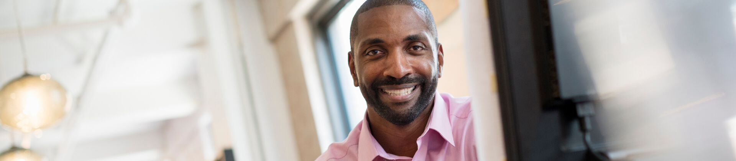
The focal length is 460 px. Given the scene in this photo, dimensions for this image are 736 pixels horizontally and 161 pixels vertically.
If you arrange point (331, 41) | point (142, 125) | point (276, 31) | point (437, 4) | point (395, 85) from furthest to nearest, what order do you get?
point (142, 125), point (276, 31), point (331, 41), point (437, 4), point (395, 85)

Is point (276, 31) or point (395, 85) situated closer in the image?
point (395, 85)

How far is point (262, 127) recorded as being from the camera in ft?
11.6

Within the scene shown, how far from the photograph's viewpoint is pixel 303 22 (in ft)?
8.79

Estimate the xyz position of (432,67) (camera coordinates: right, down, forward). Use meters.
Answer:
(0.15, -0.03, 1.04)

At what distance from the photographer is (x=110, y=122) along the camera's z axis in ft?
28.1

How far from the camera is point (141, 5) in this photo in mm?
4031

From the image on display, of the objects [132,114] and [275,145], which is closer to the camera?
[275,145]

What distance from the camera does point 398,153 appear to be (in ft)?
3.85

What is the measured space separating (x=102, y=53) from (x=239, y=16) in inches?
68.1

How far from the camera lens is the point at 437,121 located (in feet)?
3.70

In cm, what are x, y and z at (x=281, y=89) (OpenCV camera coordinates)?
(-62, 7, 327)

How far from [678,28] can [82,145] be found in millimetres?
12629

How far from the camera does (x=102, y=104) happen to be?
7578 millimetres

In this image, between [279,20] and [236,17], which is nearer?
[279,20]

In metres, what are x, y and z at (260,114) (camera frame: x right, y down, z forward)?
(-0.83, 0.26, 3.51)

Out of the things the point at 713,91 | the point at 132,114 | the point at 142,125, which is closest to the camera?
the point at 713,91

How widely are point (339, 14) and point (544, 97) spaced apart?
1.82m

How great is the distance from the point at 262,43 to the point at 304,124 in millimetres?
774

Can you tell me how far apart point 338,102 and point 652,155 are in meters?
1.96

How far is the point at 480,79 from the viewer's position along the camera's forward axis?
2.41 ft

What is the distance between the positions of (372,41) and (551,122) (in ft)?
1.59

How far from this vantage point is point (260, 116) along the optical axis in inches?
138
